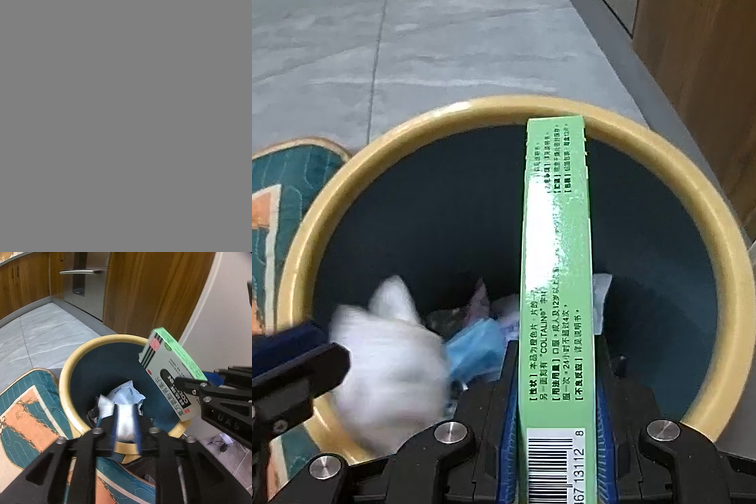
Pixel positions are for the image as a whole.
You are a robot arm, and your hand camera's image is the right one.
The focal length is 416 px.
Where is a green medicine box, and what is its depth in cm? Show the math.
Location: (558, 291)
Edges: (519, 338), (592, 337)
Apparent size = √((592 - 519)² + (338 - 337)²) = 73 px
True size ≈ 1.8 cm
Depth = focal length × true size / apparent size = 416 × 1.8 / 73 = 10.3 cm
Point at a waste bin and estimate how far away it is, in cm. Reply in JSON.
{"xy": [727, 238], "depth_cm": 21.7}
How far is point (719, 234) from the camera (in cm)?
22.0
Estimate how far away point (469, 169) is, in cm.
29.0
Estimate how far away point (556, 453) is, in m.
0.088
